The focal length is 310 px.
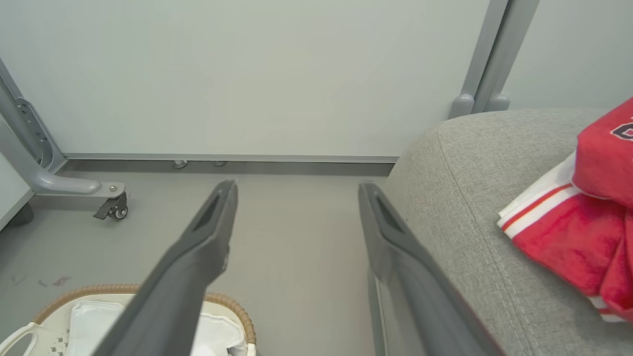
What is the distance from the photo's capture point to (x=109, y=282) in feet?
1.814

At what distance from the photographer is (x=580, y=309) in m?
0.194

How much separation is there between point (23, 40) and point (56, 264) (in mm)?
459

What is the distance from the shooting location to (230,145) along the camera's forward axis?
2.318 feet

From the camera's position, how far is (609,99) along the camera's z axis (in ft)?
2.082

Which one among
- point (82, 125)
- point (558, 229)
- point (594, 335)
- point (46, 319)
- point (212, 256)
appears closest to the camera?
point (212, 256)

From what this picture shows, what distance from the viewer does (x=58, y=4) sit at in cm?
48.6

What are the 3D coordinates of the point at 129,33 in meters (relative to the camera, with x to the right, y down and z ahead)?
(-0.352, -0.272, 0.528)

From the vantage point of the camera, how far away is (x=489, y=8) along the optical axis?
523 millimetres

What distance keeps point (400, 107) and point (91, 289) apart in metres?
0.618

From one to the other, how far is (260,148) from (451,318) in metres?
0.674

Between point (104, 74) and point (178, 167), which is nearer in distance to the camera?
point (104, 74)

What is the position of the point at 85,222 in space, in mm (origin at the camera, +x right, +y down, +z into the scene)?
(-533, 105, 655)

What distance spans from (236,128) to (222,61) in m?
0.155

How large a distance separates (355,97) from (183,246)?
1.942ft

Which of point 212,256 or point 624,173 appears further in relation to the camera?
point 624,173

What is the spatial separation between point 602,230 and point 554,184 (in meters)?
0.055

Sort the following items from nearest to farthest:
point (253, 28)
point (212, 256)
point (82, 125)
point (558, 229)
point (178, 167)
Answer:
point (212, 256) < point (558, 229) < point (253, 28) < point (82, 125) < point (178, 167)

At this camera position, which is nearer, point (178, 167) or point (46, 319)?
point (46, 319)

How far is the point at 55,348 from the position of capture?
0.372 m

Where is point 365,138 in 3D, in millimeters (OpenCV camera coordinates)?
(108, -89, 696)

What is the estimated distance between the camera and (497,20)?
0.537 m

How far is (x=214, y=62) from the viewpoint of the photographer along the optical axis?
572mm
